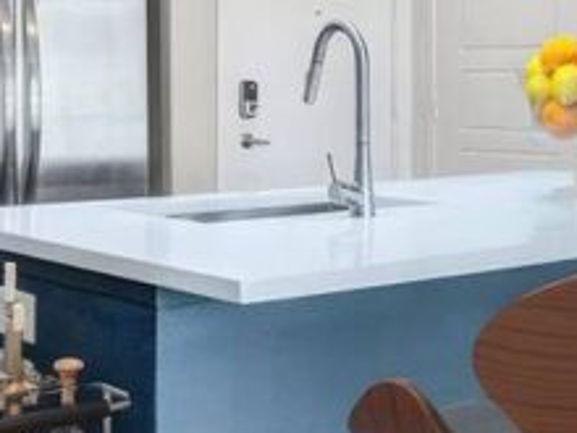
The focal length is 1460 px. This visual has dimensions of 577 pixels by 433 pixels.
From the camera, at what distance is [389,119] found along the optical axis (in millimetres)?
5928

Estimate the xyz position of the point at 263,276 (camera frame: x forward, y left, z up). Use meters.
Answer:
(1.86, 0.03, -0.08)

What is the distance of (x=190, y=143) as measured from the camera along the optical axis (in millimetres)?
5122

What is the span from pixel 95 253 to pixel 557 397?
0.72 metres

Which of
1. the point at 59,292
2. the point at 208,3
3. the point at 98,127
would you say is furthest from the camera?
the point at 208,3

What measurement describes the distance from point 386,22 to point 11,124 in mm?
2114

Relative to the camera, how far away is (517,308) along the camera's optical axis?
1723 millimetres

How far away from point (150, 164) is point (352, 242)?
288cm

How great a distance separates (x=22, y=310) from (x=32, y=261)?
0.76ft

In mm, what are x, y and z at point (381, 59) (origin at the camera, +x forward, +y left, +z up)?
(5811, -374, 623)

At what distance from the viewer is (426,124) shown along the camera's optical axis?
600cm

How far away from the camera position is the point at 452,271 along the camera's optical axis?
212cm

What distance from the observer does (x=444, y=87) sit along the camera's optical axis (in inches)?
233

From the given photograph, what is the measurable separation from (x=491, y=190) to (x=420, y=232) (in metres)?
0.93

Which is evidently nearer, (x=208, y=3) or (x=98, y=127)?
(x=98, y=127)

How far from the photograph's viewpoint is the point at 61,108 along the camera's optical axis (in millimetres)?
4289

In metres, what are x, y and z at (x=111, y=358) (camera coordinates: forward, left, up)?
(2.16, 0.26, -0.21)

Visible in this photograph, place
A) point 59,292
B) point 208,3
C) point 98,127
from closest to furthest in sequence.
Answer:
point 59,292 < point 98,127 < point 208,3

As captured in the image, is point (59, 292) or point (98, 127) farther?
point (98, 127)

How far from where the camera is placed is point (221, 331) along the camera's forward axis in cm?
215

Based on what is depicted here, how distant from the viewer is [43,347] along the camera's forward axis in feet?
7.61

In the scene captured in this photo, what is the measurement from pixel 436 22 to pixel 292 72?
30.4 inches

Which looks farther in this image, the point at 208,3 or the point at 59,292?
the point at 208,3
